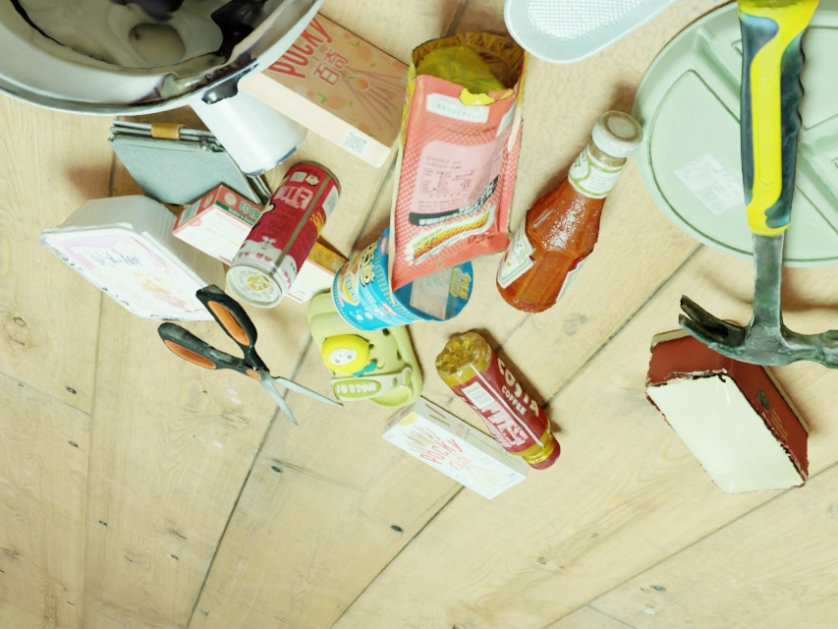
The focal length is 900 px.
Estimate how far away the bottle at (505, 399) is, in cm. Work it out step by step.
Edges: (448, 339), (554, 463)
Real size ≈ 16.6 cm
Size in pixels = √((554 - 448)² + (463 - 339)²) = 163 px
Depth = focal length · real size / size in pixels = 900 · 16.6 / 163 = 91.7 cm
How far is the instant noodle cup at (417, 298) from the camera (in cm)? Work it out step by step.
Edges: (331, 285), (473, 284)
Real size ≈ 12.8 cm
Size in pixels = √((473 - 331)² + (285 - 284)²) = 142 px
Depth = focal length · real size / size in pixels = 900 · 12.8 / 142 = 81.1 cm
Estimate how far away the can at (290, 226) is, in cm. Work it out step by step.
Edges: (327, 169), (244, 302)
Real size ≈ 13.5 cm
Size in pixels = √((327 - 244)² + (302 - 169)²) = 157 px
Depth = focal length · real size / size in pixels = 900 · 13.5 / 157 = 77.4 cm
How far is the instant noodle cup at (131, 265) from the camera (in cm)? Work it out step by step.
Edges: (71, 214), (211, 319)
Real size ≈ 17.8 cm
Size in pixels = √((211 - 71)² + (319 - 214)²) = 175 px
Depth = focal length · real size / size in pixels = 900 · 17.8 / 175 = 91.5 cm
